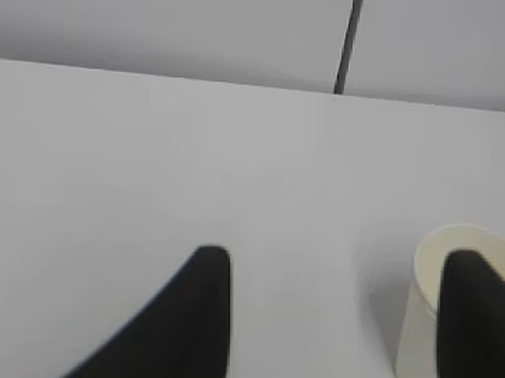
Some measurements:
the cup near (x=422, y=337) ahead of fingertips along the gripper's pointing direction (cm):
18
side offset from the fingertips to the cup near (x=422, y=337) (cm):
right 4
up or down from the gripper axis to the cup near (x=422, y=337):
down
